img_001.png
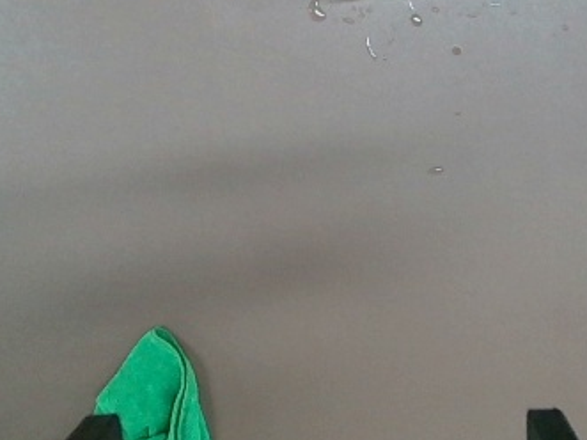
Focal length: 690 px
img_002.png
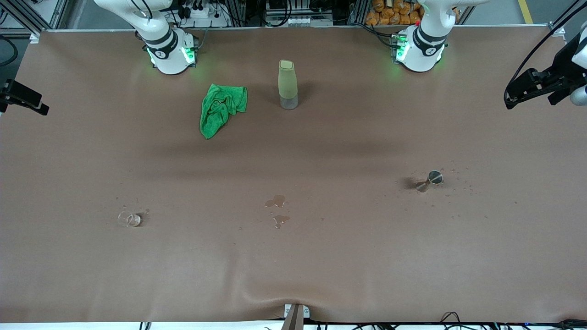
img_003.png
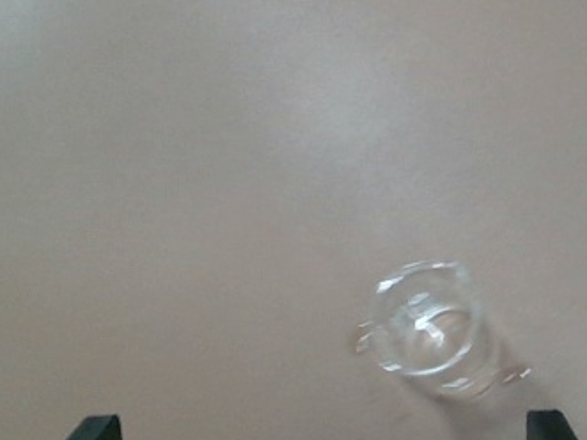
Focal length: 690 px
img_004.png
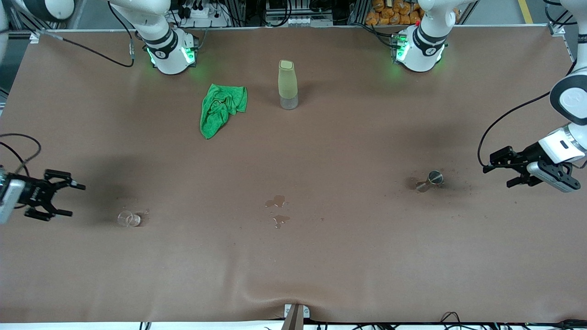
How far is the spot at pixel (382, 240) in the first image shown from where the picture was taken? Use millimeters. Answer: 653
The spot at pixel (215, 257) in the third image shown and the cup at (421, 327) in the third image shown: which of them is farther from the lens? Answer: spot at pixel (215, 257) in the third image shown
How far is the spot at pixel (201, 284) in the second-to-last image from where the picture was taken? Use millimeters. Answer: 428
